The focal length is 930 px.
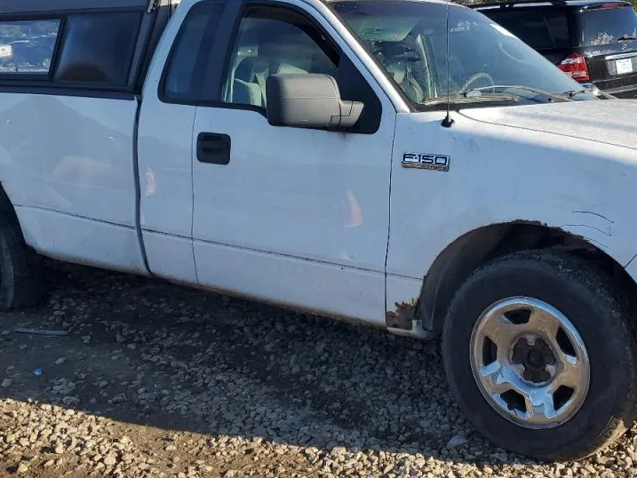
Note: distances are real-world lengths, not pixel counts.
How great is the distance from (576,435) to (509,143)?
1.17 m

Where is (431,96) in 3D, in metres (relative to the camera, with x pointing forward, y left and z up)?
(4.12, -0.51, 0.64)

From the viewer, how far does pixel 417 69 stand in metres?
4.26

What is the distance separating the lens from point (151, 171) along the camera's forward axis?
489 cm

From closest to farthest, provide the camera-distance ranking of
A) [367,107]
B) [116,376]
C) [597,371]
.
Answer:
[597,371] < [367,107] < [116,376]

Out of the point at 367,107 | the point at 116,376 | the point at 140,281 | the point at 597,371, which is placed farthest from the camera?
the point at 140,281

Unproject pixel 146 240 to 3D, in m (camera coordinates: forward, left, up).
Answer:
(5.01, 0.91, 0.00)

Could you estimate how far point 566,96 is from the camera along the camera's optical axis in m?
4.53

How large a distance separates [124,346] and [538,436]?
8.61 ft

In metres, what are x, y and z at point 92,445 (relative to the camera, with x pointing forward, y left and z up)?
(4.15, 0.98, -0.90)

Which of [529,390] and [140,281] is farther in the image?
[140,281]

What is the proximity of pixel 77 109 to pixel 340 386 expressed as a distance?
2157 mm

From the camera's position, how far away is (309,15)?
4394mm

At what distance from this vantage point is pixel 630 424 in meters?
3.53

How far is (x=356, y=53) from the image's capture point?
417 cm

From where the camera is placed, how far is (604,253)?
3530 millimetres

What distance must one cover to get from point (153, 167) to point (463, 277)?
180 centimetres

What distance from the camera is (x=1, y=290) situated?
19.6 feet

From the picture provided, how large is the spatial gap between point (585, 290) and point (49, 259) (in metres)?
4.08

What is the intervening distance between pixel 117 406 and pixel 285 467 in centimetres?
112

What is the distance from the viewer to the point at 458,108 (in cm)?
403

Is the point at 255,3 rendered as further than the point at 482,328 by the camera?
Yes

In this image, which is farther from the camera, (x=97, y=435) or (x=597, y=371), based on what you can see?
(x=97, y=435)
